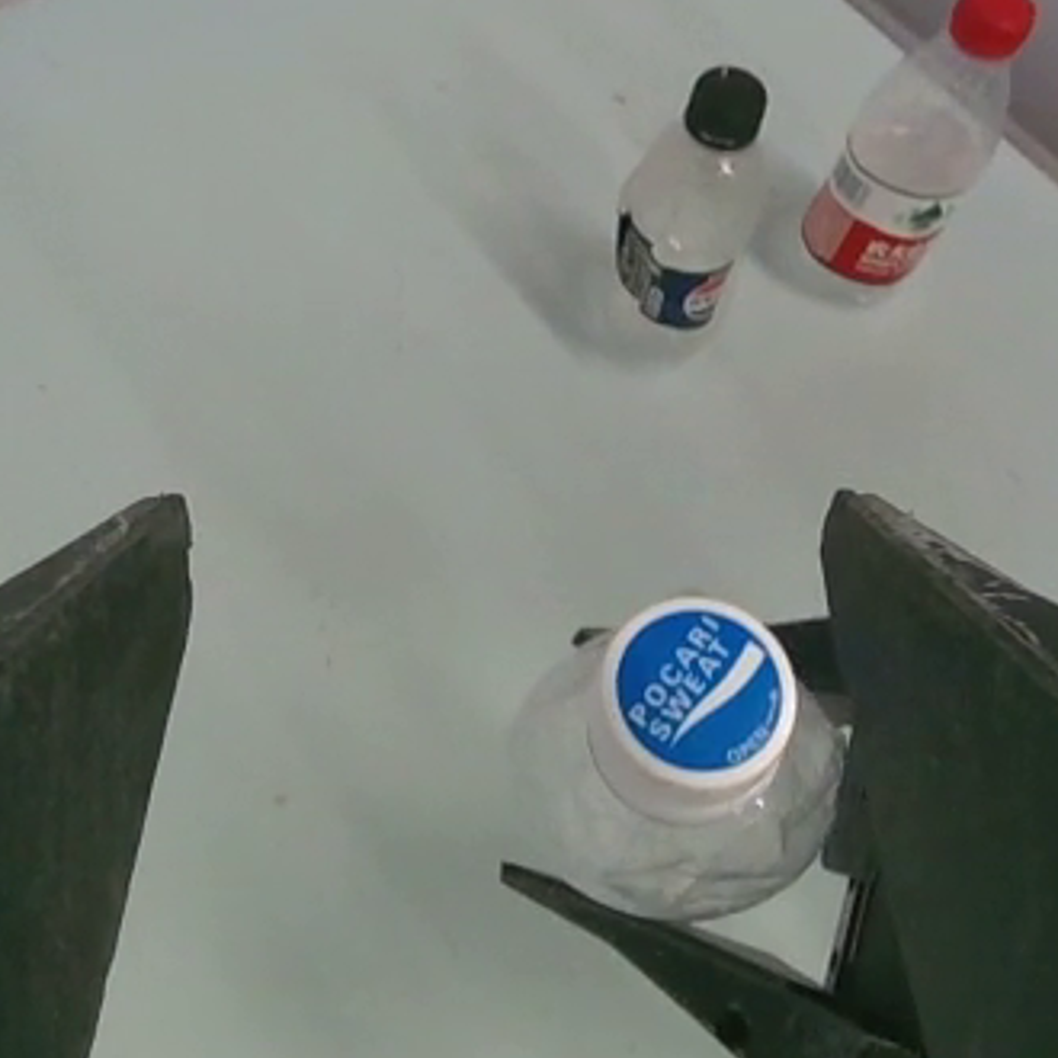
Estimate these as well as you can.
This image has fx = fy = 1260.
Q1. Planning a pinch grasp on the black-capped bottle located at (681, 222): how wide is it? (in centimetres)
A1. about 5.4 centimetres

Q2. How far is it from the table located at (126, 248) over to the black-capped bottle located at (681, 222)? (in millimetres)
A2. about 273 millimetres

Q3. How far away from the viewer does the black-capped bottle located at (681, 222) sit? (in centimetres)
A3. about 52.3 centimetres

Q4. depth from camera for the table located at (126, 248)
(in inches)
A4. about 24.0 inches

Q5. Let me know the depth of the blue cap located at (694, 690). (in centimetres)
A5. about 18.5 centimetres

